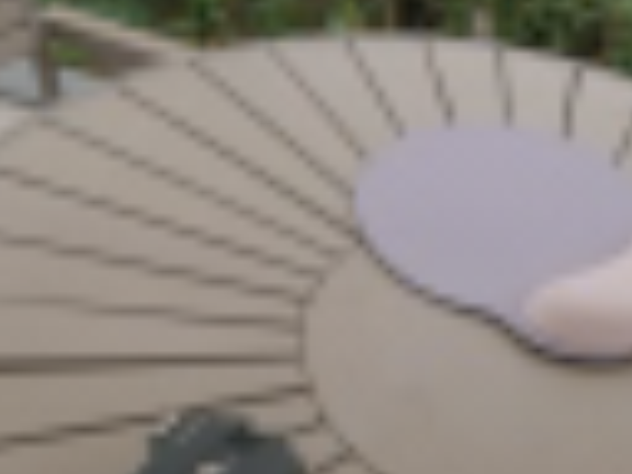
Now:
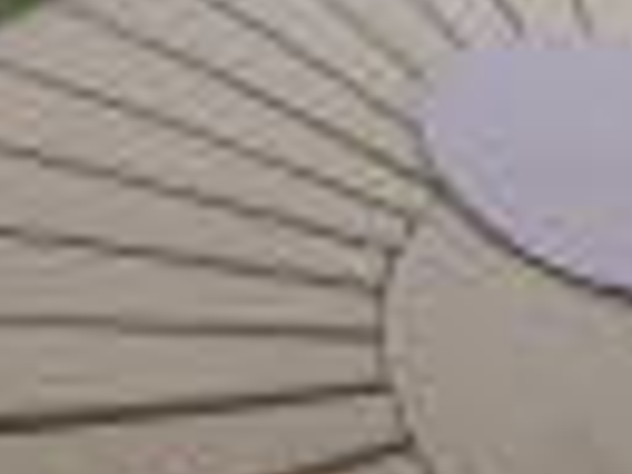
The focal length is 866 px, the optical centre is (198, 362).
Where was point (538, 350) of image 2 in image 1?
[403, 342]
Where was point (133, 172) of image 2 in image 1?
[157, 216]
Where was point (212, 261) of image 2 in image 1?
[203, 277]
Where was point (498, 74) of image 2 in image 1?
[422, 156]
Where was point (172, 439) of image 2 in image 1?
[167, 379]
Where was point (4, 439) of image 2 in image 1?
[67, 374]
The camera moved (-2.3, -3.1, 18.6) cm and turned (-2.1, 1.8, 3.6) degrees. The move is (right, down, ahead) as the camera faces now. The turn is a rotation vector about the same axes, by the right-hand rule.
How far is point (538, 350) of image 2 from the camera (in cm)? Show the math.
In image 1: (403, 342)
Lens distortion: too large to triangulate
Depth ≈ 29.0 cm
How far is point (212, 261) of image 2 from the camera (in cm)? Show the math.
In image 1: (203, 277)
Lens distortion: small
Corrected for the turn = (203, 277) rotated by (2.1, -1.8, -3.6) degrees = (169, 246)
Parallax in x = 169 - 212 = -43 px
Pixels from centre = 169 - 198 = -29 px
Depth = (focal length · move right - pixels from centre · move ahead) / parallax = (866 · (-2.3) - (-29) · 18.6) / (-43) = (-1991.8 - (-539.4)) / (-43) = -1452.4 / (-43) = 33.8 cm
